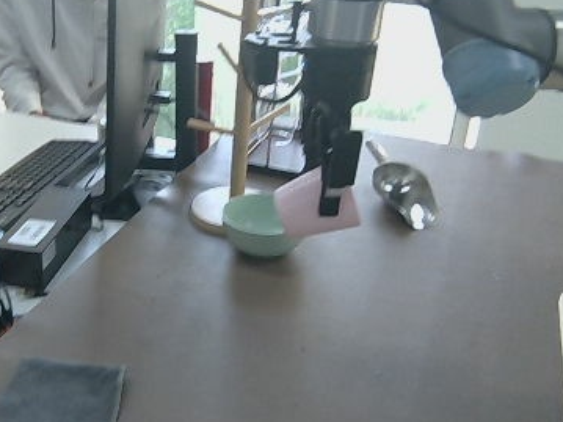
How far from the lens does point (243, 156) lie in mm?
1141

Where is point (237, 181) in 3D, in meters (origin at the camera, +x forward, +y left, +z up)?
(1.154, 0.070, 0.047)

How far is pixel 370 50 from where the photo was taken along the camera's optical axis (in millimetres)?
737

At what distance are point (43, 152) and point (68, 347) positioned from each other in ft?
2.615

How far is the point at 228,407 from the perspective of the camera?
0.769m

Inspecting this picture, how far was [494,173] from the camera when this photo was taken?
1493mm

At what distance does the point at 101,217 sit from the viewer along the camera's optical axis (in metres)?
1.292

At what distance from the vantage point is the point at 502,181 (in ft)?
4.749

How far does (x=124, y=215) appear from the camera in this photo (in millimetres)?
1289

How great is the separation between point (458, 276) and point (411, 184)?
19.8cm

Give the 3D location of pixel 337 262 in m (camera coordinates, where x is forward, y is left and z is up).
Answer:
(1.090, -0.083, -0.077)

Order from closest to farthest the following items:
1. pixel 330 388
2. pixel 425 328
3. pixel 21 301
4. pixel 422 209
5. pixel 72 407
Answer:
pixel 72 407 → pixel 330 388 → pixel 425 328 → pixel 21 301 → pixel 422 209

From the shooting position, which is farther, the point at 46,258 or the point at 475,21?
the point at 46,258

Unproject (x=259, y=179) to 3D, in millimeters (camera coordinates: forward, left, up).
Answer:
(1298, 39, 56)

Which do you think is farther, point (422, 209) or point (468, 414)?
point (422, 209)

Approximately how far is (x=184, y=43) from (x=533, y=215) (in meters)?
0.695

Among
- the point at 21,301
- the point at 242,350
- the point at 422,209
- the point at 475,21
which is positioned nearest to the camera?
the point at 475,21

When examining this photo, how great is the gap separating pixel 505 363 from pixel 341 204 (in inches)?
10.50

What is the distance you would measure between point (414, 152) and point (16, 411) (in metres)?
1.059

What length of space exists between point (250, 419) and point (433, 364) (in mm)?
237

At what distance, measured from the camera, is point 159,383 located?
79.6 centimetres

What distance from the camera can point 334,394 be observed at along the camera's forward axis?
801mm
